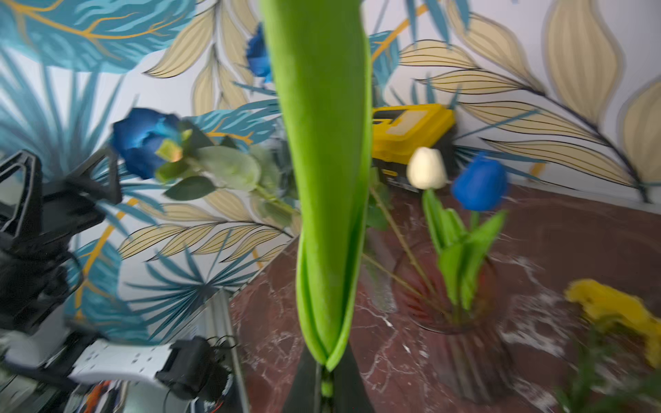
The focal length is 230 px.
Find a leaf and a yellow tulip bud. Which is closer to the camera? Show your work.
Leaf: at (584, 56), depth: about 35.1 cm
Yellow tulip bud: at (425, 171), depth: about 25.0 cm
Comparison: 25.0 < 35.1
Closer: yellow tulip bud
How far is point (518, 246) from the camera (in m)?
0.427
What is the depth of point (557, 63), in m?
0.378
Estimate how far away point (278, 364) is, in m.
0.505
